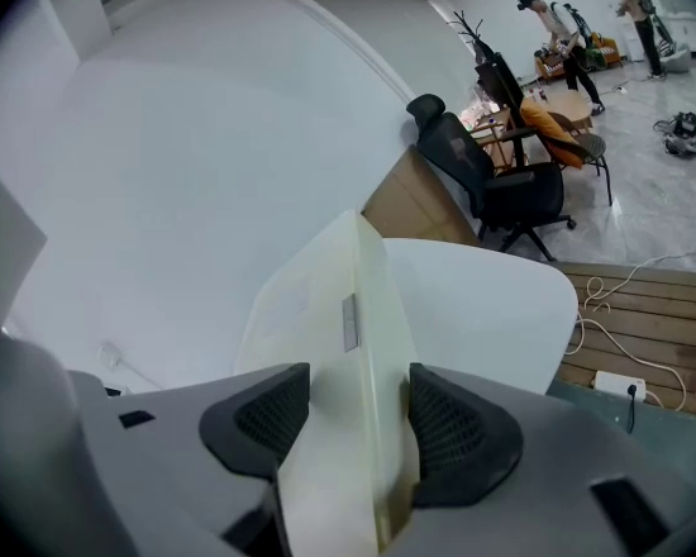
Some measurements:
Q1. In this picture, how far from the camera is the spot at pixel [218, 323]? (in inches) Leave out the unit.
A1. 23.4

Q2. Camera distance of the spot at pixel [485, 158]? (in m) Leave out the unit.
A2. 0.906

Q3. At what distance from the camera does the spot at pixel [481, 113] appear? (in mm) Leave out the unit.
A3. 1311

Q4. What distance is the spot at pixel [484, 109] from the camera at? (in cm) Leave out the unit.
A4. 132.5

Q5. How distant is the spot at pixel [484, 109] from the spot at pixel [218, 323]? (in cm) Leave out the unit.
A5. 282.4

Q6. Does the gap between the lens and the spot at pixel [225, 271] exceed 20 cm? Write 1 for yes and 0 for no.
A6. 1

